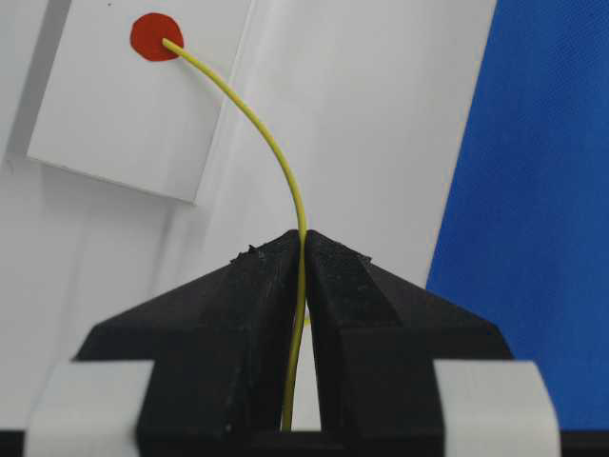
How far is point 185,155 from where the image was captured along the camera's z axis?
194mm

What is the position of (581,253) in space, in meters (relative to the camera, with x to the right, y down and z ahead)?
(0.112, 0.011, 0.235)

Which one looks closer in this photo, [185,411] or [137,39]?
[185,411]

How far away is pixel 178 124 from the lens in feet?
0.635

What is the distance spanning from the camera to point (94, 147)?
190mm

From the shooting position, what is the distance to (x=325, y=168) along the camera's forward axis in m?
0.218

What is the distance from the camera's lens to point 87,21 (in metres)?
0.190

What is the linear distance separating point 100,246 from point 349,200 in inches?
3.47

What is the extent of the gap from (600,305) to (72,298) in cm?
19.7

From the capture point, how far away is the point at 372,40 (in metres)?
0.221

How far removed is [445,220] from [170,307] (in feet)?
0.534

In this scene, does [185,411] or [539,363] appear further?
[539,363]

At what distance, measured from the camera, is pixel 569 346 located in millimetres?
233

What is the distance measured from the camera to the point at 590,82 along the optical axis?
0.781ft

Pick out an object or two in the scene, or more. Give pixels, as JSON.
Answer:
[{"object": "solder", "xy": [285, 170]}]

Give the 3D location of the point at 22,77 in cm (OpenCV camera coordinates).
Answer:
(-9.2, -5.0, 20.4)

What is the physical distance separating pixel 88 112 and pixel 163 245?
50 mm
